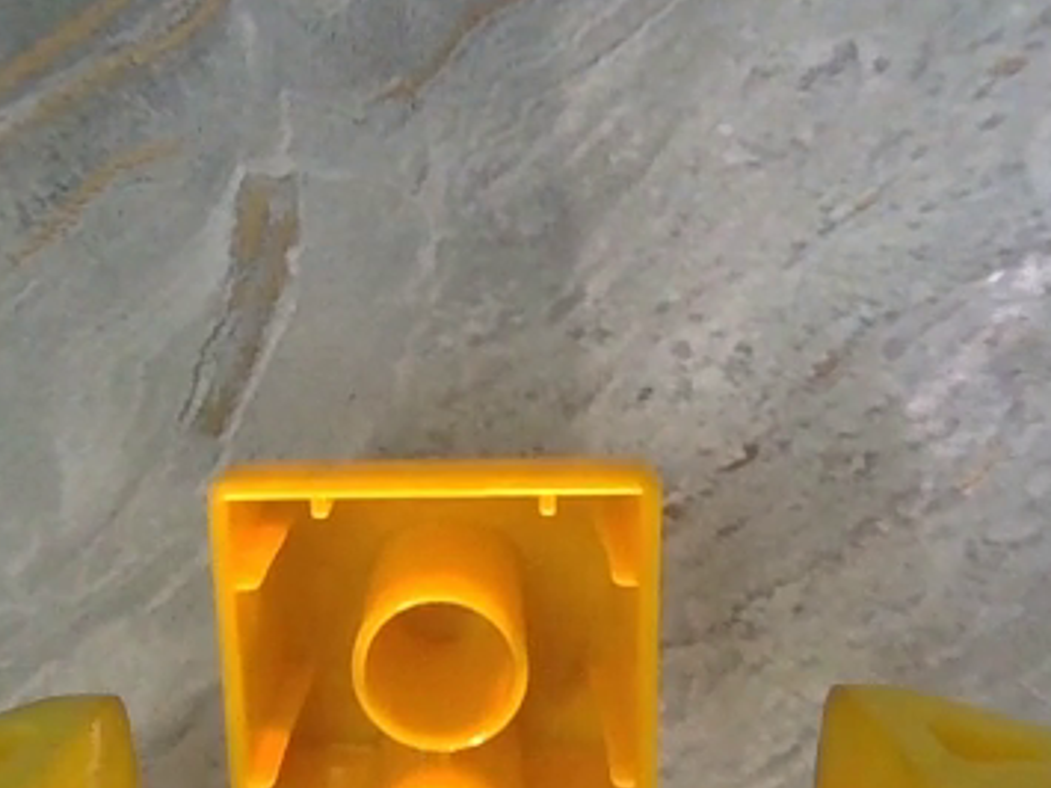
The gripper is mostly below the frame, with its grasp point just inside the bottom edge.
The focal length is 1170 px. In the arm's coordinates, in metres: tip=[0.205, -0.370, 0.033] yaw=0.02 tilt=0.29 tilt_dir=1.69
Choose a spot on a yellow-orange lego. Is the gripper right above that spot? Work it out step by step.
Yellow-orange lego: pixel (439, 748)
Where the gripper would land: (468, 756)
Error right in the picture ~ -0.002 m
Error up in the picture ~ 0.002 m
Picture right, in the arm's axes = (cos(yaw), sin(yaw)) = (cos(0.02), sin(0.02)) = (1.000, 0.020)
Picture up, in the arm's axes = (-sin(yaw), cos(yaw)) = (-0.020, 1.000)
Move = error right * picture right + error up * picture up = -0.002 * (1.000, 0.020) + 0.002 * (-0.020, 1.000) = (-0.002, 0.002) m
New position = tip + move = (0.205, -0.370) + (-0.002, 0.002) = (0.203, -0.368) m
Distance to move = sqrt((-0.002)**2 + 0.002**2) = 0.003 m
Lined up (within 0.02 m)? 0.003 < 0.02, so yes
